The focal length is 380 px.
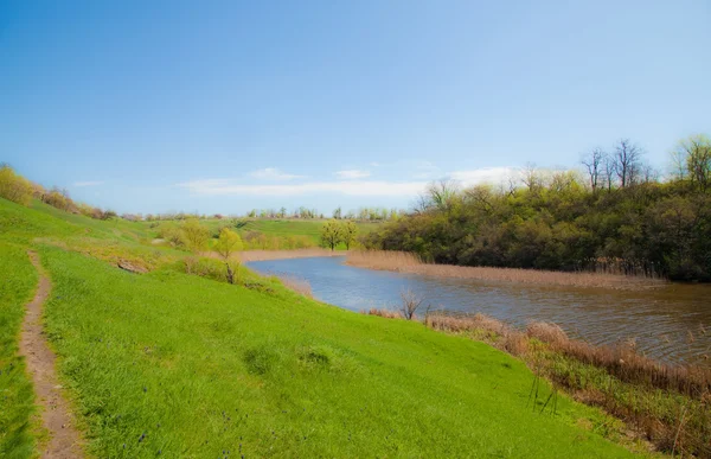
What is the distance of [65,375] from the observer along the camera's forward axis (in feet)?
20.9

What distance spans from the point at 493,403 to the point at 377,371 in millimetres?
3066

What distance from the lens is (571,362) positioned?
15273 mm

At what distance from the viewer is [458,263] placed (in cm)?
6412

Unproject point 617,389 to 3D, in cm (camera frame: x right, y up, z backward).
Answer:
(887, -540, -1268)

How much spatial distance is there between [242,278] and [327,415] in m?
13.9

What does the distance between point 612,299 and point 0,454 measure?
35.7m

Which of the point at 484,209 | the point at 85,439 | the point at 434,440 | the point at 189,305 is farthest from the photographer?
the point at 484,209

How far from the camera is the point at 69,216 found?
39906mm

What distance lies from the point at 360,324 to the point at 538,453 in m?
9.31

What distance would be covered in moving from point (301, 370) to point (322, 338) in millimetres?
3028

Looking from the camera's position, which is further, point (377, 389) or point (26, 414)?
point (377, 389)

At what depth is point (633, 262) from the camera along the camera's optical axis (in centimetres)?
4166

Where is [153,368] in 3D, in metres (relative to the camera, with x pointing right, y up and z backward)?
(-3.82, -2.62, -7.10)

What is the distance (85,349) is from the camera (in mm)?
7203

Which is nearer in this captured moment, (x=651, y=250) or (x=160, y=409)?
(x=160, y=409)

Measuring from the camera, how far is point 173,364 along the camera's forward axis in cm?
766

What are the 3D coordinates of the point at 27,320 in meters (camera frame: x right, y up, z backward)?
(-7.30, -2.03, -8.37)

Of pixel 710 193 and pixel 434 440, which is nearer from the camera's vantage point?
pixel 434 440

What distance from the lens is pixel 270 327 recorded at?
11602 millimetres

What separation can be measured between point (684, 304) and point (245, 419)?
111ft

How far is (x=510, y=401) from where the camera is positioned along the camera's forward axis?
10281 mm

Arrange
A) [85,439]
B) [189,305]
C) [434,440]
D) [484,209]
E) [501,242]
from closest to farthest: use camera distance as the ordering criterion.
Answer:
[85,439], [434,440], [189,305], [501,242], [484,209]
